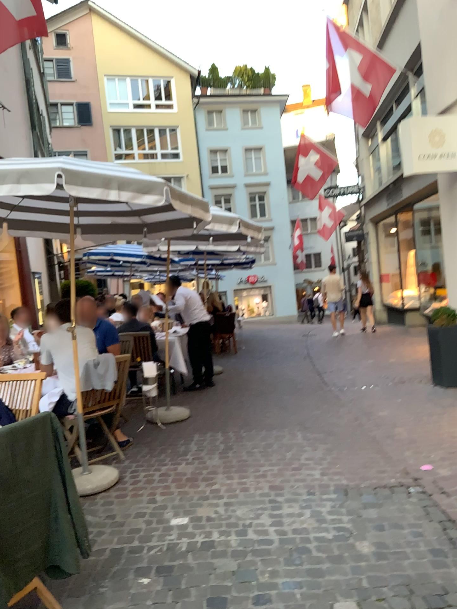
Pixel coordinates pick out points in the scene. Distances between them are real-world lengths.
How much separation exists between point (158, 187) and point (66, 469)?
1.60m

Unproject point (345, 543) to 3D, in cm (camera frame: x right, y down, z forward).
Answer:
(60, 123, 264)

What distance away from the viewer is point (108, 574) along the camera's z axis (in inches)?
97.6

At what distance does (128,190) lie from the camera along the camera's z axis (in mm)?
2889

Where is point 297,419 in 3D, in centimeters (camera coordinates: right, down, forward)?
(65, 108, 483)

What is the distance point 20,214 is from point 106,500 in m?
2.37

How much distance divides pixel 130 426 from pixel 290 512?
7.60 ft

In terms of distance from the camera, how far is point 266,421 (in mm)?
4816

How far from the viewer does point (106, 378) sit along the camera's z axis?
394 cm

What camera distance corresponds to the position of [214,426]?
15.6 ft

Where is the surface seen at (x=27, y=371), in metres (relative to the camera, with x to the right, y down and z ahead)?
(-1.39, 0.46, 3.53)

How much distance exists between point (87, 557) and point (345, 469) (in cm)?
187

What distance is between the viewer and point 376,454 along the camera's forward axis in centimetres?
388

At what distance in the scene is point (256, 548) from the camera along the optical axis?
263 centimetres

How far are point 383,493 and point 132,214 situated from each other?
9.58 feet

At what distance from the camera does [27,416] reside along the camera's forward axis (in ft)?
8.69

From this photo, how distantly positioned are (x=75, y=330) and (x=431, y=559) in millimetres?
2876

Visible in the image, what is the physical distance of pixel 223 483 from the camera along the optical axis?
351 centimetres
